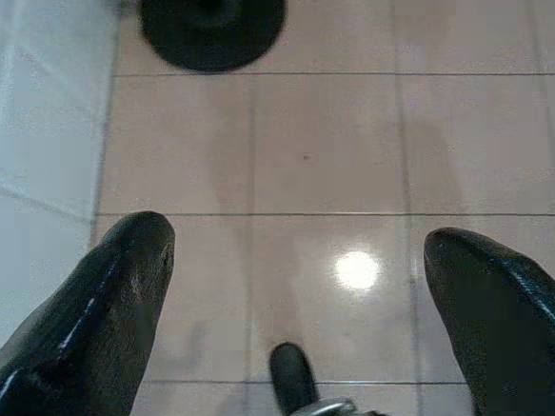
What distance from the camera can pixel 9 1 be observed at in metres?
0.462

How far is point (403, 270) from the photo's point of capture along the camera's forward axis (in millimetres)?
663

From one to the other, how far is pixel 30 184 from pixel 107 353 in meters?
0.523

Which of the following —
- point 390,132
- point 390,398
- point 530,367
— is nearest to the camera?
point 530,367

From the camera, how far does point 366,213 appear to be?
684 mm

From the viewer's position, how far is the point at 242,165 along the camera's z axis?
2.319 feet

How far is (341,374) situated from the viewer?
62.7cm

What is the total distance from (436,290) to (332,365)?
585mm

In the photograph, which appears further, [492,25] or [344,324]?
[492,25]

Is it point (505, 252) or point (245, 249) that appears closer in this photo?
point (505, 252)

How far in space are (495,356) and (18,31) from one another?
0.591 metres

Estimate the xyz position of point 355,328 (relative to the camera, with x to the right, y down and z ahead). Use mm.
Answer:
(130, 201, 642)

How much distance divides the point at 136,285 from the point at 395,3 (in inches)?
34.94

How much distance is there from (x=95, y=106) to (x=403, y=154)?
1.816 feet

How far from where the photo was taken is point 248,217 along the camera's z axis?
26.91 inches

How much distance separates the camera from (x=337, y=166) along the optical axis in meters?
0.704

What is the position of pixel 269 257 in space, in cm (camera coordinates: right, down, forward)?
(-1.3, 8.6, 66.9)

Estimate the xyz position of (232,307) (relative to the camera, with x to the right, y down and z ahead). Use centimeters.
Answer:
(-7.5, 16.7, 65.2)

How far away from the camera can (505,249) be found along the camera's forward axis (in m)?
0.078

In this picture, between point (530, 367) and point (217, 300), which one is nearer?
point (530, 367)

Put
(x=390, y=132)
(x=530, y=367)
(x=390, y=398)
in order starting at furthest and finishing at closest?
1. (x=390, y=132)
2. (x=390, y=398)
3. (x=530, y=367)

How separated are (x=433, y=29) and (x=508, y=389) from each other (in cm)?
86.3

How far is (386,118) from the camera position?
725 millimetres
